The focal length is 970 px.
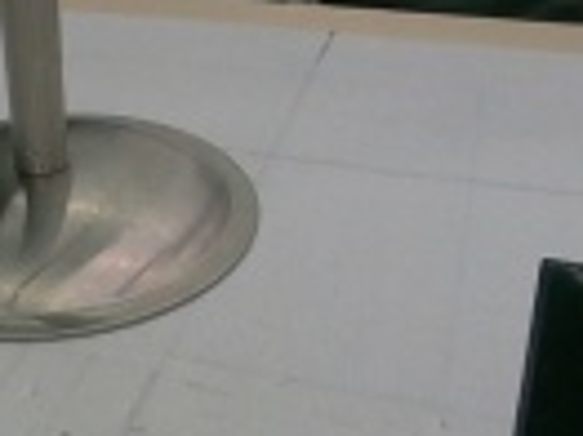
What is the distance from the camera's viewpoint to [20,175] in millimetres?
324

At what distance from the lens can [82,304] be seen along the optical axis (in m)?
0.285

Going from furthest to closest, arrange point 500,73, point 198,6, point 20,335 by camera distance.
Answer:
point 198,6, point 500,73, point 20,335

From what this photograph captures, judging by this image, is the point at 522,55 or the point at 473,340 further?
the point at 522,55

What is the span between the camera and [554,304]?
103 millimetres

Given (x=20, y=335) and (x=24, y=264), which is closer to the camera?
(x=20, y=335)

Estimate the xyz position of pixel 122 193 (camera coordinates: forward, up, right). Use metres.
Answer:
(0.331, 0.009, -0.058)

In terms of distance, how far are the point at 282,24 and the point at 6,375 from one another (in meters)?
0.282

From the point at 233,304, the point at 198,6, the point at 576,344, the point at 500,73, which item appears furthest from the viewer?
the point at 198,6

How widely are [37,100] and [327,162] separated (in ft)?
0.384

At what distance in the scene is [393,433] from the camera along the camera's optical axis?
25.3cm

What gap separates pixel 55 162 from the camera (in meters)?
0.320

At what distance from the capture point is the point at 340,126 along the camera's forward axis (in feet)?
1.315

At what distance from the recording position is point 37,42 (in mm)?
295

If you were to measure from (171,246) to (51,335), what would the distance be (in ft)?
0.178

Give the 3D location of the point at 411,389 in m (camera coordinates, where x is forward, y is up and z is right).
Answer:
(0.268, -0.046, 0.030)

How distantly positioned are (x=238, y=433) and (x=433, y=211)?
0.130m

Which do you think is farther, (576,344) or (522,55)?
(522,55)

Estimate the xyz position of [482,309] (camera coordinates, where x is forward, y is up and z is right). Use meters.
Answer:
(0.302, -0.027, 0.054)

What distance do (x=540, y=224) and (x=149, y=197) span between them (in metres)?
0.129

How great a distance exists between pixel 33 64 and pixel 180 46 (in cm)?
17.3

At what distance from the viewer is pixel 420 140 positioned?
1.289 feet

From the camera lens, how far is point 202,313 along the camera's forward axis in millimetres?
290
